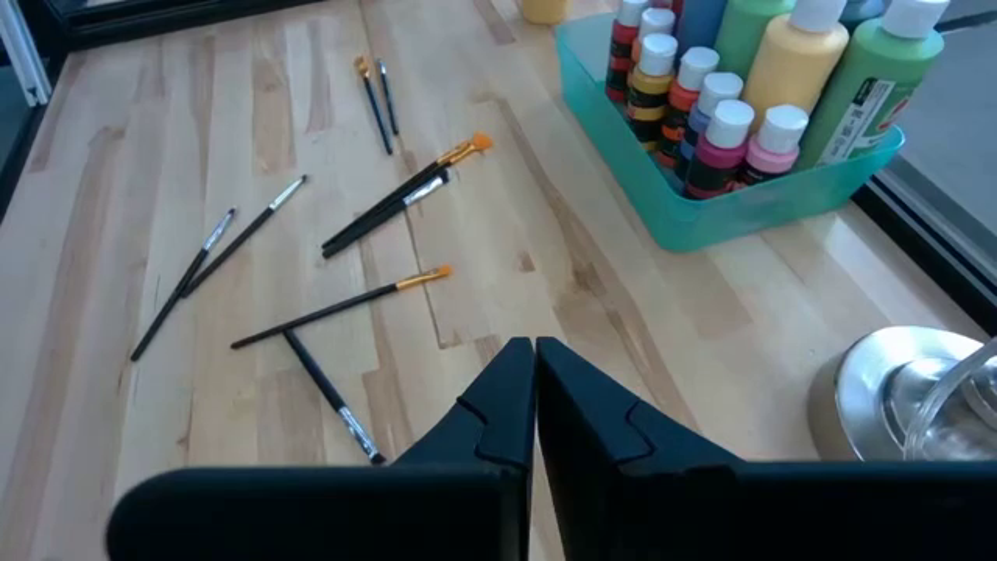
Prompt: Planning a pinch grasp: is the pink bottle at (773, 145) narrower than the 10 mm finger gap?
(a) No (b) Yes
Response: (a) No

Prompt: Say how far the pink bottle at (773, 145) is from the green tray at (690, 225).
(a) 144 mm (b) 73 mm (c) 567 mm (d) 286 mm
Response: (b) 73 mm

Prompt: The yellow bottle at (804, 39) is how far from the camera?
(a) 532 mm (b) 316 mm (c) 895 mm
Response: (b) 316 mm

